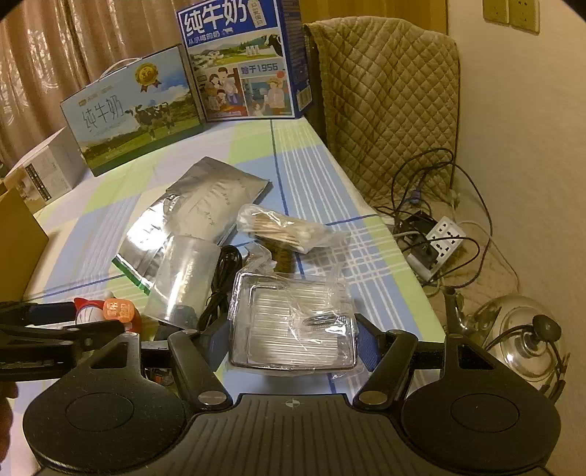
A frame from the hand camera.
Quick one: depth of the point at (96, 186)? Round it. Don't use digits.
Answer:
Seventeen inches
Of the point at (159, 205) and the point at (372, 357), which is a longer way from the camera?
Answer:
The point at (159, 205)
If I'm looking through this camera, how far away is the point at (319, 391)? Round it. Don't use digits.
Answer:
Seven inches
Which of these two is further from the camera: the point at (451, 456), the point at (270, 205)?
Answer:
The point at (270, 205)
